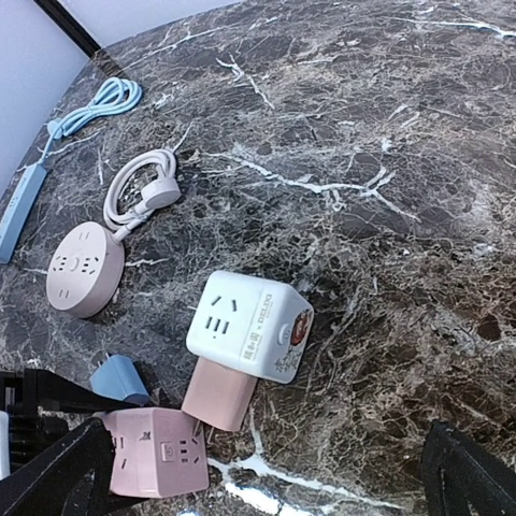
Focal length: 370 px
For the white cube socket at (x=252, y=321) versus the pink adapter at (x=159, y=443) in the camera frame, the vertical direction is up.
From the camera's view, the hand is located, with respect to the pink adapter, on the right.
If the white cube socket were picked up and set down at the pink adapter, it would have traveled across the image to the left.
